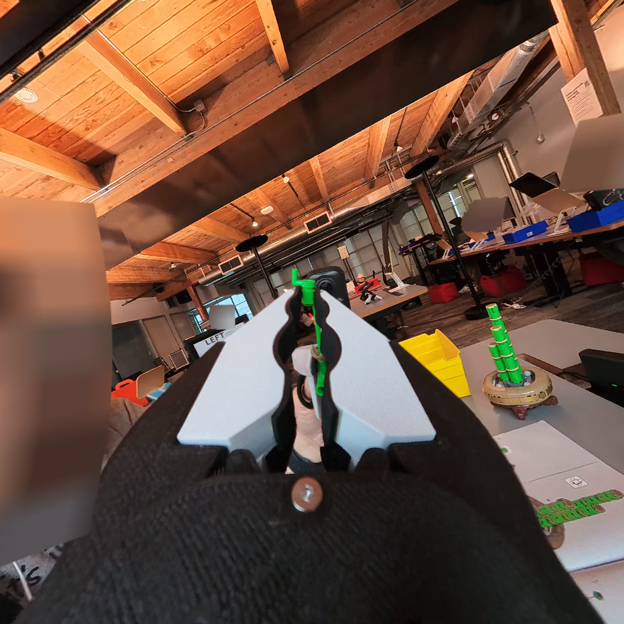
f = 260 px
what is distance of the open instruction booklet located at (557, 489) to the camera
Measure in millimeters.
Looks like 311 millimeters.

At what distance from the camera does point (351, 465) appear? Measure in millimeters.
The depth is 298 millimeters.

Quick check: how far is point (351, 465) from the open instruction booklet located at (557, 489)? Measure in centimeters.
Just about 25.0 centimeters.

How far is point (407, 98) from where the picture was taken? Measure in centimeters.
It's roughly 290.2 centimeters from the lens.

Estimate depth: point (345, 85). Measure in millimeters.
That's 2781 millimeters.

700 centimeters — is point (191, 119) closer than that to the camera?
Yes.

